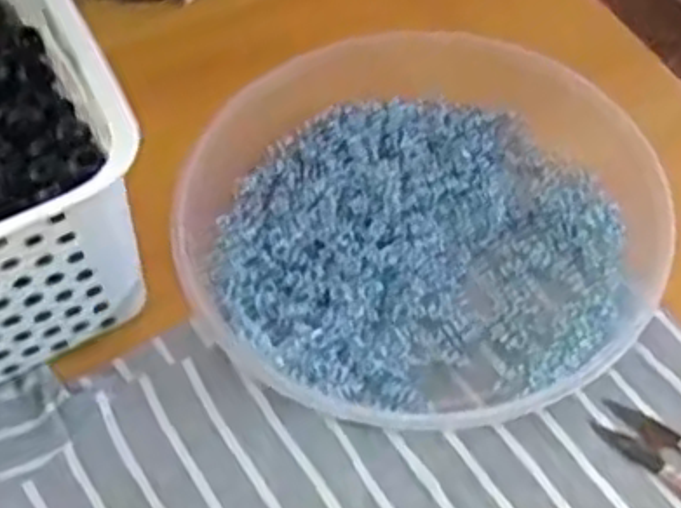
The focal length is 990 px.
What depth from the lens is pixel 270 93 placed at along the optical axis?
515 millimetres

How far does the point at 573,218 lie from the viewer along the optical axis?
482 millimetres

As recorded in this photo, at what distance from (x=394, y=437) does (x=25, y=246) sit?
173 millimetres

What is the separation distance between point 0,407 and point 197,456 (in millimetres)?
89

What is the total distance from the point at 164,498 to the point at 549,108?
0.261 meters

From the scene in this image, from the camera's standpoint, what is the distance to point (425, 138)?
1.692ft

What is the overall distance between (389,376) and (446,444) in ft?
0.127

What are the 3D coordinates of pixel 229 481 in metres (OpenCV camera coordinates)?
(-0.047, 0.097, 0.431)

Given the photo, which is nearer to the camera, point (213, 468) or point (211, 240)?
point (213, 468)

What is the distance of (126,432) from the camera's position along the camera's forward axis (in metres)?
0.442

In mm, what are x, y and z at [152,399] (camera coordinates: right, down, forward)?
(-83, 64, 450)

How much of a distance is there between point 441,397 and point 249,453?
8.7 centimetres

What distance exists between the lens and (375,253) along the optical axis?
0.470 metres

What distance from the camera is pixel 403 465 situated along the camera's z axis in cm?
42.9

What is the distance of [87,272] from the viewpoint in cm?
42.3

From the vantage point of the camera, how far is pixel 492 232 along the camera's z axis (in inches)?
19.05

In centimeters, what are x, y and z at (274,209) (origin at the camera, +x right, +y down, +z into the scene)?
(-3.2, -2.2, 48.6)

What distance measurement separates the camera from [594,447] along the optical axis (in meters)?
0.430

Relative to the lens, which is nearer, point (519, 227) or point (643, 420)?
point (643, 420)

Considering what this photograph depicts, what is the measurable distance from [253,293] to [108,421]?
84mm
